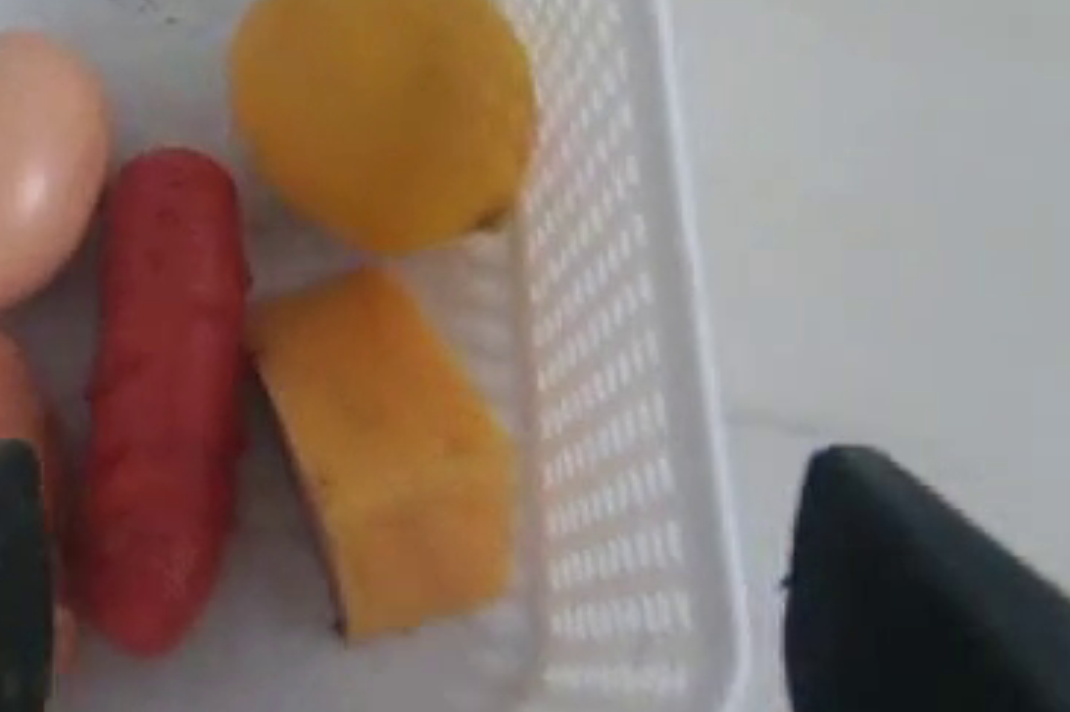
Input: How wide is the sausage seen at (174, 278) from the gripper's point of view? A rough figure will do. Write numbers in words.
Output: twenty-seven millimetres
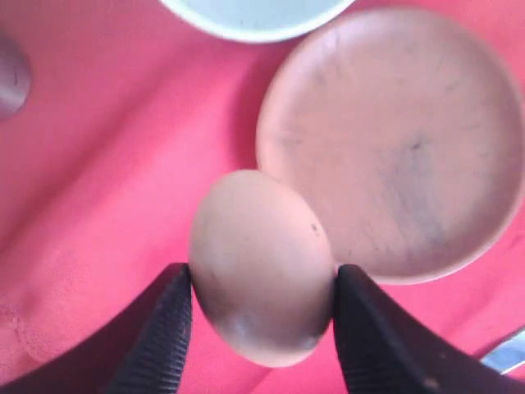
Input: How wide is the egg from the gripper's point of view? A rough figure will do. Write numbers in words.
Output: forty millimetres
